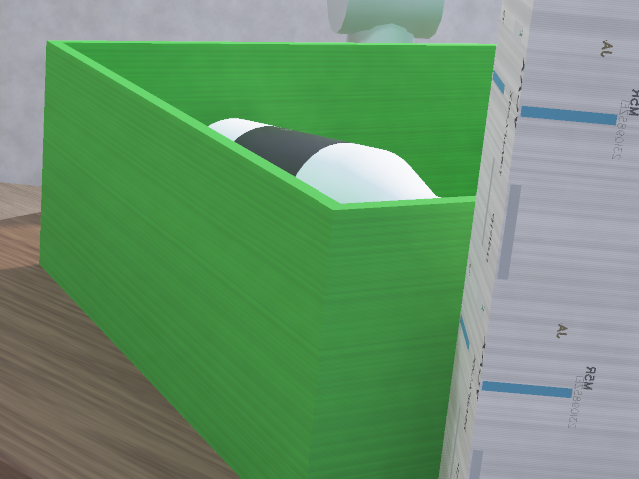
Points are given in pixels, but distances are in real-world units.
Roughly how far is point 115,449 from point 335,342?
120 millimetres

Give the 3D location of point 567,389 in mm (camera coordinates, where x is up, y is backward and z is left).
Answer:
(-43, -385, -72)

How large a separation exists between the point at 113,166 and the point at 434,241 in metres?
0.203

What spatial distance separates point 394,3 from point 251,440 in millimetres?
422

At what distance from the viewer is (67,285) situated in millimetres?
668

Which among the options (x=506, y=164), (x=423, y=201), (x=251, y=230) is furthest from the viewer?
(x=251, y=230)

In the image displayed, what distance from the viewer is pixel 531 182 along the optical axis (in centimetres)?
36.7

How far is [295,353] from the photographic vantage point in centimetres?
45.5

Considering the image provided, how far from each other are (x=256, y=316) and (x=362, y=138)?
0.311 metres

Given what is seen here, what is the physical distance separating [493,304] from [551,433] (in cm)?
4.4

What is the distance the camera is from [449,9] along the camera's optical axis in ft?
10.663

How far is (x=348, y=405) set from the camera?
17.81 inches

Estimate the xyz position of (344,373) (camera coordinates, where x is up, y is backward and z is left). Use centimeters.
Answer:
(-4.5, -44.7, -0.9)

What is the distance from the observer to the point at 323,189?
57.9cm

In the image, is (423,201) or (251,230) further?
(251,230)

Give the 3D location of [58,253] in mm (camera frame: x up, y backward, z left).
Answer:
(-7, -678, 133)

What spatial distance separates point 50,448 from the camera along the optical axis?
50.9 cm

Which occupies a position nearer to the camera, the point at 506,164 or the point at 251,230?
the point at 506,164

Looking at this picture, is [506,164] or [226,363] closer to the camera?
[506,164]

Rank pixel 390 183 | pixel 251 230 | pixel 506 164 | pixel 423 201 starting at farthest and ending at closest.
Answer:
pixel 390 183 → pixel 251 230 → pixel 423 201 → pixel 506 164

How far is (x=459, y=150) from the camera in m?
0.811

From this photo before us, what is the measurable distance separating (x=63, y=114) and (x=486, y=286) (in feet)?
1.080

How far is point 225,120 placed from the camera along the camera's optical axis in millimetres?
703
